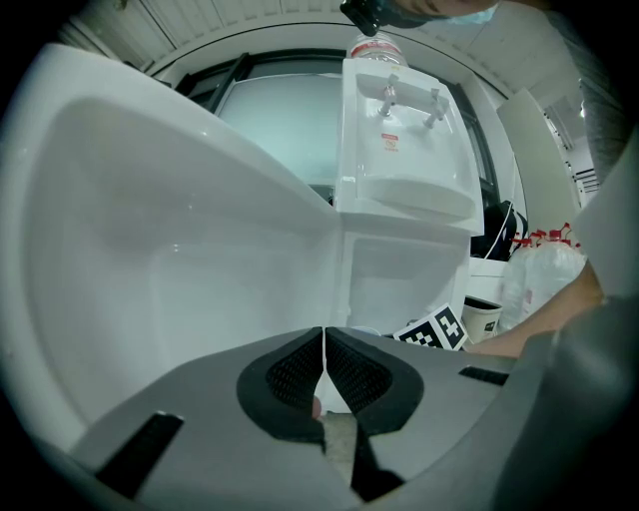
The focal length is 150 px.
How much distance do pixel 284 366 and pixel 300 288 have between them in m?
0.12

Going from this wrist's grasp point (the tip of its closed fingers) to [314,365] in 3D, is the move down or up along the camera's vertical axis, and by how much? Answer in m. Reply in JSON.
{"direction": "down", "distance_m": 0.022}

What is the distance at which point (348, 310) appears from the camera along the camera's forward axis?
0.25m

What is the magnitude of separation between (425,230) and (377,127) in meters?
0.22

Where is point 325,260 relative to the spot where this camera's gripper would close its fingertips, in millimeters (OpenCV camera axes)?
(-2, -46, 96)

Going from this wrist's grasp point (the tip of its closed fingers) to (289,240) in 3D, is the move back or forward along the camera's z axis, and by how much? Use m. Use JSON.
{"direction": "forward", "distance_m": 0.048}

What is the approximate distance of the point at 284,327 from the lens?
0.529 feet

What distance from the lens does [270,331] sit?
141 millimetres

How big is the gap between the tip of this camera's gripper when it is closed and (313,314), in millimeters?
102

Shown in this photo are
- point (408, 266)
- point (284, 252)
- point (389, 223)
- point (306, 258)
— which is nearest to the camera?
point (284, 252)

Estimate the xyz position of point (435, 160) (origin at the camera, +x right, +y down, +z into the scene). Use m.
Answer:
(0.229, -0.191, 0.229)

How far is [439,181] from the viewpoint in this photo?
0.751ft

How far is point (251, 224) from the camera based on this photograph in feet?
0.36

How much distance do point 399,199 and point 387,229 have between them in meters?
0.06

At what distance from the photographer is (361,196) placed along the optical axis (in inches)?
7.95

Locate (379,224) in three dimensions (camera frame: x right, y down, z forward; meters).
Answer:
(0.094, -0.051, 0.230)

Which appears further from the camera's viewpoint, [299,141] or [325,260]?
[299,141]

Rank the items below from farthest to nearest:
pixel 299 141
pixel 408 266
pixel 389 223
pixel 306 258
1. pixel 299 141
2. pixel 408 266
3. pixel 389 223
4. pixel 306 258

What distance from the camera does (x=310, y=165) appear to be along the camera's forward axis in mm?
880

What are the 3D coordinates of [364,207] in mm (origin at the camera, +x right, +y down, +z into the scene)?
(61, -68, 202)

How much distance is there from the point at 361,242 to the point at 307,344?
195 mm

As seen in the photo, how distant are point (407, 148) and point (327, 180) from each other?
28.19 inches

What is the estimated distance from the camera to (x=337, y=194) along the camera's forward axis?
0.21 meters

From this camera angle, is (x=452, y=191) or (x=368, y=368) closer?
(x=368, y=368)

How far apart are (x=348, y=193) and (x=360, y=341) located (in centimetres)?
18.8

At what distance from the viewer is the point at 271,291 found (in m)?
0.14

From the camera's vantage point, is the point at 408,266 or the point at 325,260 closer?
the point at 325,260
